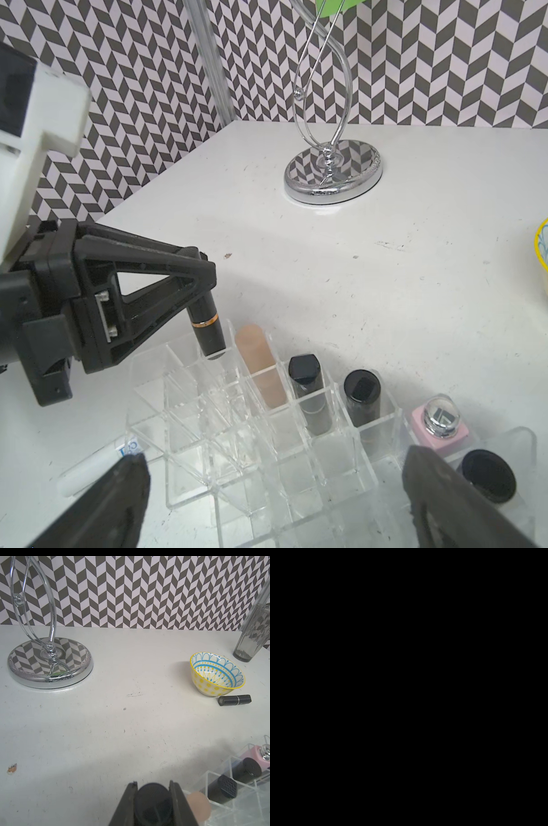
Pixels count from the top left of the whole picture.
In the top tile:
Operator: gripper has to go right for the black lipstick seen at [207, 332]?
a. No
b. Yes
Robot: a
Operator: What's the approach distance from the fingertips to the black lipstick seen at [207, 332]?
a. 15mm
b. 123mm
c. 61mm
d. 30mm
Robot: b
